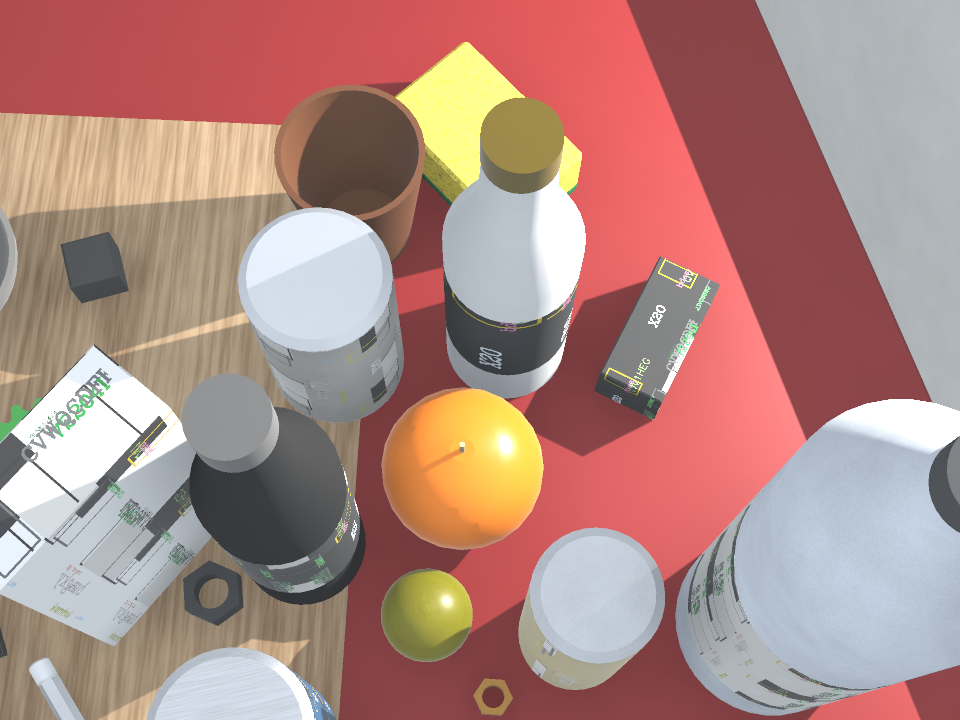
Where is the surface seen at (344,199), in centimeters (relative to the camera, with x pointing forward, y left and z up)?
(73.3, 7.1, 8.4)

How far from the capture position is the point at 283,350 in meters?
0.595

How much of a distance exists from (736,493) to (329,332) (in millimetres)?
231

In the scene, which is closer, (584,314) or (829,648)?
(829,648)

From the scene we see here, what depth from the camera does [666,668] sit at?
666 millimetres

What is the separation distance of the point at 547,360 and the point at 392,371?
0.075 m

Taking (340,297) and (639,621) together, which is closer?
(639,621)

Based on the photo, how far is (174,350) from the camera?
2.334 feet

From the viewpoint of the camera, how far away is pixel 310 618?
2.200 feet

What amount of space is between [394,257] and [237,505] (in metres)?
0.237

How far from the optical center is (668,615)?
674mm

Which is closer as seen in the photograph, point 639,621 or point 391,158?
point 639,621

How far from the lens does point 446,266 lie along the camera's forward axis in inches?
23.13

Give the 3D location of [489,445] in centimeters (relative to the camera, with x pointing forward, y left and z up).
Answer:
(62.8, -0.4, -3.8)

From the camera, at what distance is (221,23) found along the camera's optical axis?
770mm

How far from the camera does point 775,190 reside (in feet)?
2.436

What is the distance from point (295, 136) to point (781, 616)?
12.92 inches
